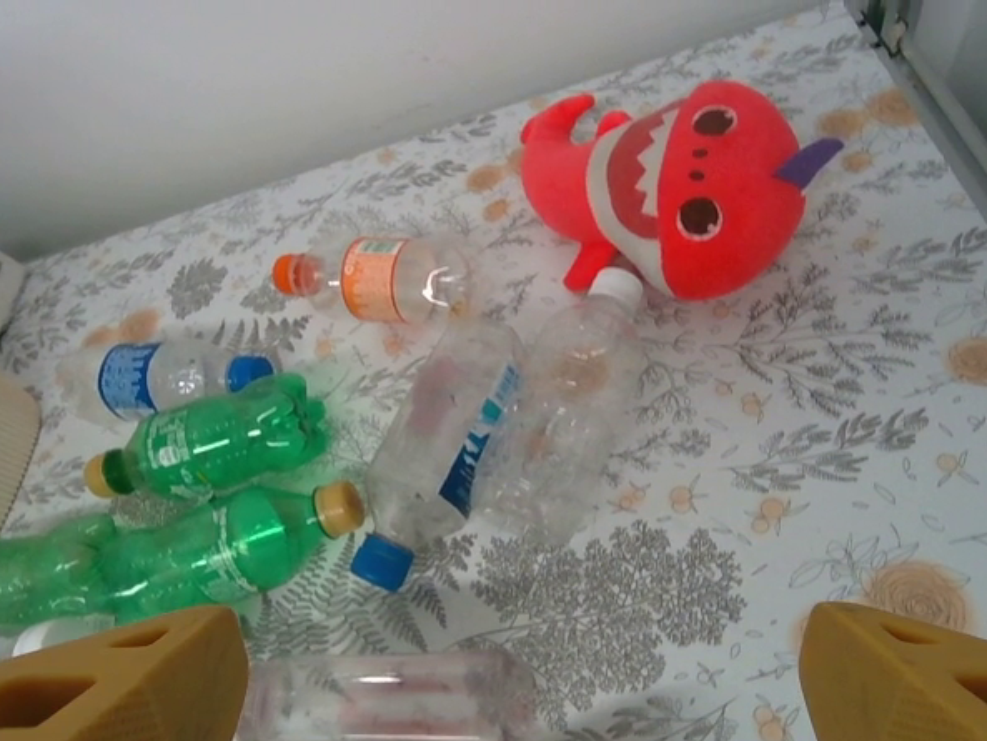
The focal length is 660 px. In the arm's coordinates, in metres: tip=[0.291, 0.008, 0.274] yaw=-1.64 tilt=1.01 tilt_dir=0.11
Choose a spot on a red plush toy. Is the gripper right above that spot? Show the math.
Red plush toy: at (689, 190)
Spot straight below the gripper: (673, 734)
Offset right in the picture ≈ 0.045 m
Offset up in the picture ≈ 0.257 m
Picture right, in the arm's axes = (cos(yaw), sin(yaw)) = (cos(-1.64), sin(-1.64)) = (-0.069, -0.998)
Picture up, in the arm's axes = (-sin(yaw), cos(yaw)) = (0.998, -0.069)
Move = offset right × picture right + offset up × picture up = 0.045 × (-0.069, -0.998) + 0.257 × (0.998, -0.069) = (0.253, -0.063) m
Goal = tip + move = (0.291, 0.008) + (0.253, -0.063) = (0.544, -0.055) m
Length of the move = √(0.253² + (-0.063)²) = 0.261 m
Lined up (within 0.02 m)? 0.261 ≥ 0.02, so no
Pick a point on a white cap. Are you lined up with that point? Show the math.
White cap: at (619, 283)
Spot straight below the gripper: (673, 734)
Offset right in the picture ≈ 0.000 m
Offset up in the picture ≈ 0.235 m
Picture right, in the arm's axes = (cos(yaw), sin(yaw)) = (cos(-1.64), sin(-1.64)) = (-0.069, -0.998)
Picture up, in the arm's axes = (-sin(yaw), cos(yaw)) = (0.998, -0.069)
Move = offset right × picture right + offset up × picture up = 0.000 × (-0.069, -0.998) + 0.235 × (0.998, -0.069) = (0.235, -0.016) m
Goal = tip + move = (0.291, 0.008) + (0.235, -0.016) = (0.526, -0.008) m
Length of the move = √(0.235² + (-0.016)²) = 0.236 m
Lined up (within 0.02 m)? 0.236 ≥ 0.02, so no
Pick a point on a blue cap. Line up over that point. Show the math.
Blue cap: at (381, 561)
Spot straight below the gripper: (673, 734)
Offset right in the picture ≈ -0.139 m
Offset up in the picture ≈ 0.083 m
Picture right, in the arm's axes = (cos(yaw), sin(yaw)) = (cos(-1.64), sin(-1.64)) = (-0.069, -0.998)
Picture up, in the arm's axes = (-sin(yaw), cos(yaw)) = (0.998, -0.069)
Move = offset right × picture right + offset up × picture up = -0.139 × (-0.069, -0.998) + 0.083 × (0.998, -0.069) = (0.092, 0.133) m
Goal = tip + move = (0.291, 0.008) + (0.092, 0.133) = (0.383, 0.141) m
Length of the move = √(0.092² + 0.133²) = 0.162 m
Lined up before moving (within 0.02 m)? 0.162 ≥ 0.02, so no
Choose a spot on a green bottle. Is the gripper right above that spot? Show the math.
Green bottle: at (202, 448)
Spot straight below the gripper: (673, 734)
Offset right in the picture ≈ -0.261 m
Offset up in the picture ≈ 0.157 m
Picture right, in the arm's axes = (cos(yaw), sin(yaw)) = (cos(-1.64), sin(-1.64)) = (-0.069, -0.998)
Picture up, in the arm's axes = (-sin(yaw), cos(yaw)) = (0.998, -0.069)
Move = offset right × picture right + offset up × picture up = -0.261 × (-0.069, -0.998) + 0.157 × (0.998, -0.069) = (0.175, 0.250) m
Goal = tip + move = (0.291, 0.008) + (0.175, 0.250) = (0.466, 0.258) m
Length of the move = √(0.175² + 0.250²) = 0.305 m
Lined up (within 0.02 m)? 0.305 ≥ 0.02, so no
